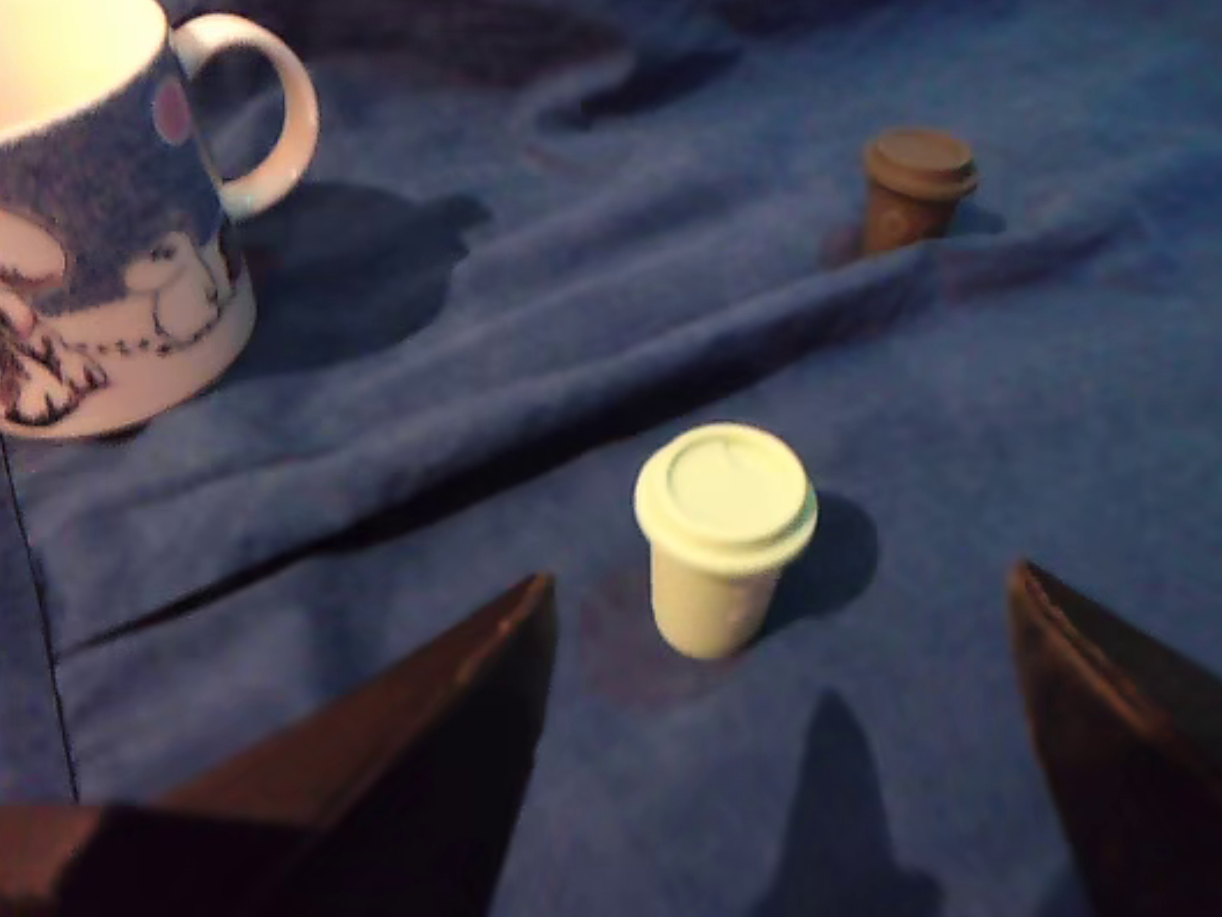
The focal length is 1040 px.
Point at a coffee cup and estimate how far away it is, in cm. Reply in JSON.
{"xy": [105, 200], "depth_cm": 22.0}
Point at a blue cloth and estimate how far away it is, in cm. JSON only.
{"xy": [1146, 385], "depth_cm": 30.5}
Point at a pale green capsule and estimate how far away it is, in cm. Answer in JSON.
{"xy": [725, 536], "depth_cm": 19.6}
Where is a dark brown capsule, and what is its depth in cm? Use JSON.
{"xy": [917, 188], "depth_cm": 31.0}
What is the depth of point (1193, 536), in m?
0.26
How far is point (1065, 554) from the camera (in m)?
0.25
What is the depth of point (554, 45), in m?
0.38
